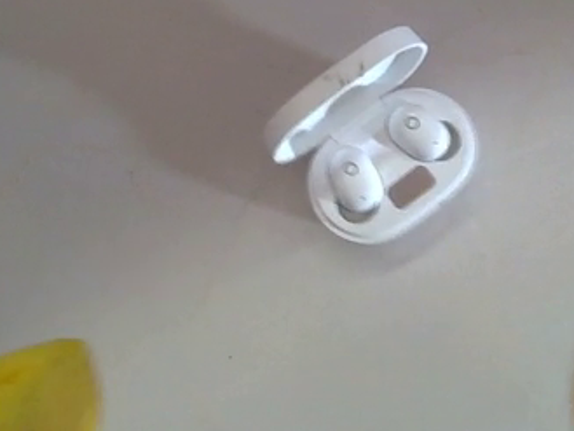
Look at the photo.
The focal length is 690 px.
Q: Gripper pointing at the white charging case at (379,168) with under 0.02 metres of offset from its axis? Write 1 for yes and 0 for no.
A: 0
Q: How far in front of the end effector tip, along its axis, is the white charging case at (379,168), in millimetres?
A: About 128 millimetres along the axis.
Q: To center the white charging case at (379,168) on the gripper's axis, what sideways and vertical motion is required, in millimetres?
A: It's 16 millimetres to the right and 41 millimetres down.
